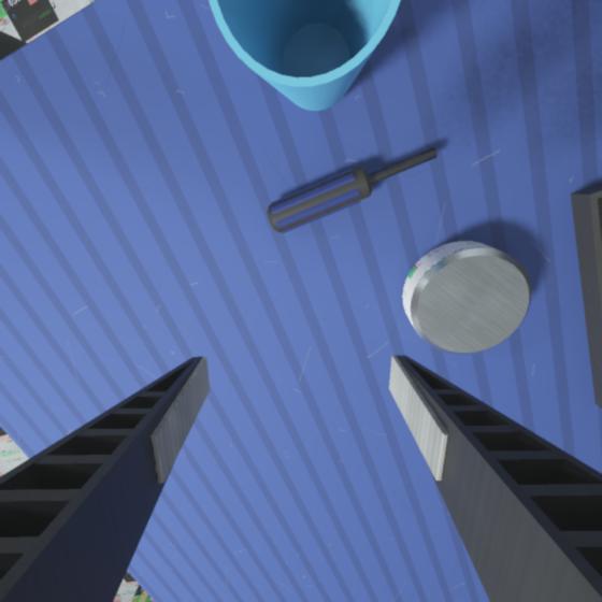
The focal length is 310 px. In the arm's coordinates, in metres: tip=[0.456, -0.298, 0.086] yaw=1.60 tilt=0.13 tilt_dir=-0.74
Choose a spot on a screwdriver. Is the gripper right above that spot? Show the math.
Screwdriver: at (334, 194)
Going straight down, the gripper lands at: (317, 256)
Error right in the image ≈ 0.011 m
Error up in the image ≈ 0.051 m
Image right, in the arm's axes = (cos(yaw), sin(yaw)) = (cos(1.60), sin(1.60)) = (-0.029, 1.000)
Image up, in the arm's axes = (-sin(yaw), cos(yaw)) = (-1.000, -0.029)
Move = error right * image right + error up * image up = 0.011 * (-0.029, 1.000) + 0.051 * (-1.000, -0.029) = (-0.051, 0.010) m
Target = tip + move = (0.456, -0.298) + (-0.051, 0.010) = (0.405, -0.288) m
Distance to move = sqrt((-0.051)^2 + 0.010^2) = 0.052 m
Lined up (within 0.02 m)? 0.052 >= 0.02, so no
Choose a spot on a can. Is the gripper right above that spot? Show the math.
Can: at (467, 297)
Going straight down, the gripper lands at: (317, 256)
Error right in the image ≈ 0.109 m
Error up in the image ≈ -0.019 m
Image right, in the arm's axes = (cos(yaw), sin(yaw)) = (cos(1.60), sin(1.60)) = (-0.029, 1.000)
Image up, in the arm's axes = (-sin(yaw), cos(yaw)) = (-1.000, -0.029)
Move = error right * image right + error up * image up = 0.109 * (-0.029, 1.000) + (-0.019) * (-1.000, -0.029) = (0.016, 0.110) m
Target = tip + move = (0.456, -0.298) + (0.016, 0.110) = (0.472, -0.188) m
Distance to move = sqrt(0.016^2 + 0.110^2) = 0.111 m
Lined up (within 0.02 m)? 0.111 >= 0.02, so no
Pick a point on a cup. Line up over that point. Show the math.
Cup: at (305, 42)
Going straight down, the gripper lands at: (317, 256)
Error right in the image ≈ -0.010 m
Error up in the image ≈ 0.143 m
Image right, in the arm's axes = (cos(yaw), sin(yaw)) = (cos(1.60), sin(1.60)) = (-0.029, 1.000)
Image up, in the arm's axes = (-sin(yaw), cos(yaw)) = (-1.000, -0.029)
Move = error right * image right + error up * image up = -0.010 * (-0.029, 1.000) + 0.143 * (-1.000, -0.029) = (-0.143, -0.014) m
Target = tip + move = (0.456, -0.298) + (-0.143, -0.014) = (0.313, -0.312) m
Distance to move = sqrt((-0.143)^2 + (-0.014)^2) = 0.144 m
Lined up before moving (within 0.02 m)? 0.144 >= 0.02, so no
